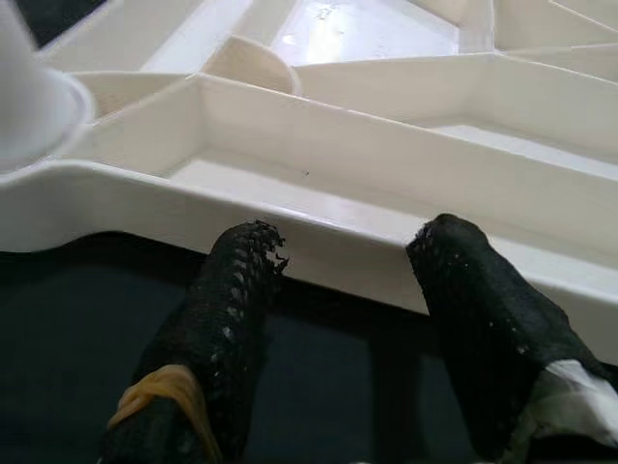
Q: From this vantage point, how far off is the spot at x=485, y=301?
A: I'd estimate 2.5 in.
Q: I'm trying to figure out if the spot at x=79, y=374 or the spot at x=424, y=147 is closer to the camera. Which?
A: That would be the spot at x=79, y=374.
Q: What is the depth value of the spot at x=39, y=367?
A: I'd estimate 4.0 in.
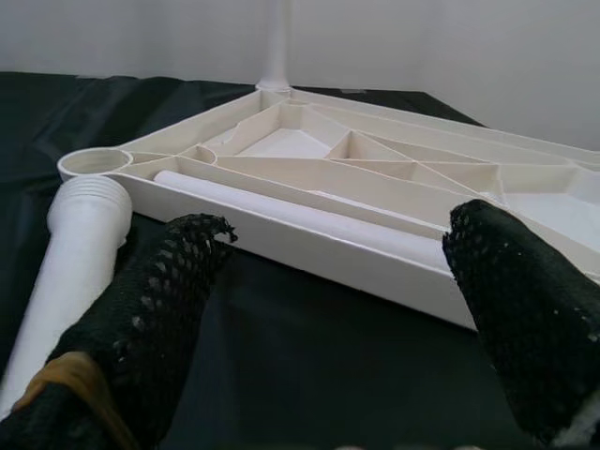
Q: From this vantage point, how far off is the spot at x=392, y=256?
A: I'd estimate 7.3 in.
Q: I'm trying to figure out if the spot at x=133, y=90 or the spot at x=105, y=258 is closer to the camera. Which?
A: That would be the spot at x=105, y=258.
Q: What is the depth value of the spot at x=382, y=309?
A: I'd estimate 8.4 in.
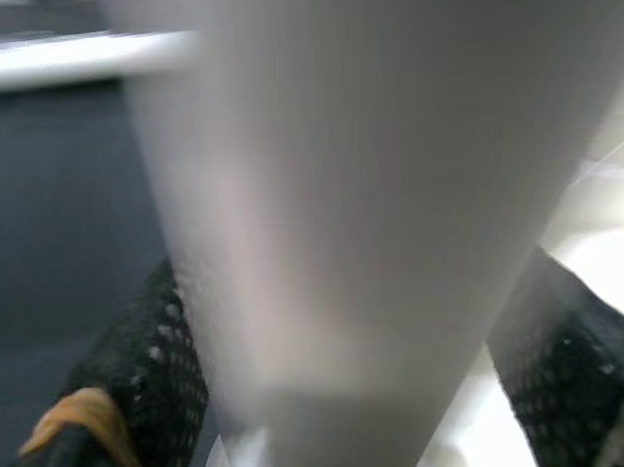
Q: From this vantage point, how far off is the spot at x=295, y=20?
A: I'd estimate 1.3 in.
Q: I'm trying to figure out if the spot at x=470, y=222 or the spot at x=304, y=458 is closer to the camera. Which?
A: That would be the spot at x=470, y=222.
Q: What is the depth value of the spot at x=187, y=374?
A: I'd estimate 2.7 in.
